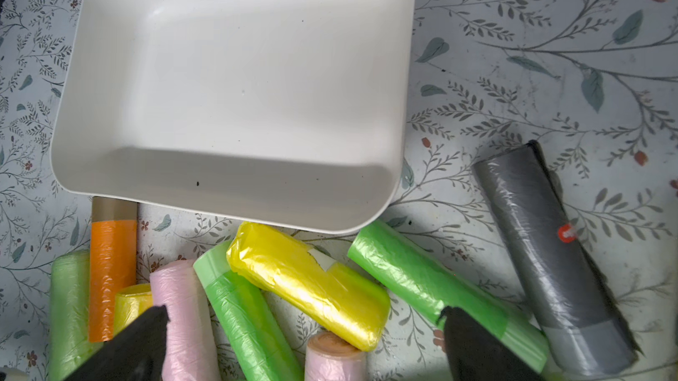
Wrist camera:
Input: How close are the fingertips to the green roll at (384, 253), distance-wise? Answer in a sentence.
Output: Measured at the fingertips, my distance to the green roll at (384, 253) is 5.8 inches.
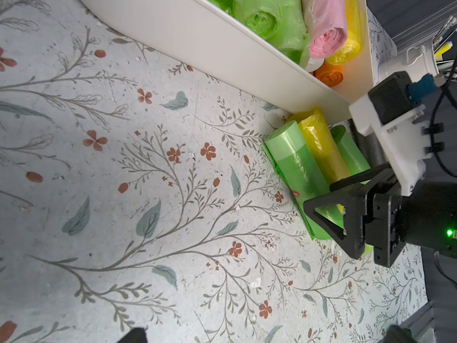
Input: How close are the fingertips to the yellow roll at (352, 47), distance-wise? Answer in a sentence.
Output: Measured at the fingertips, my distance to the yellow roll at (352, 47) is 13.6 inches.
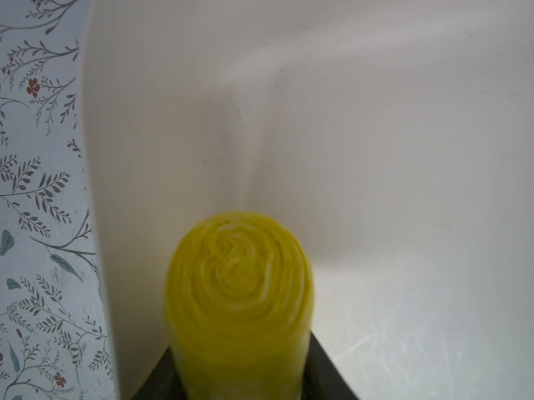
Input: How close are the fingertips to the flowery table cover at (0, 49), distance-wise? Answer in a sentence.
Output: Measured at the fingertips, my distance to the flowery table cover at (0, 49) is 11.1 inches.
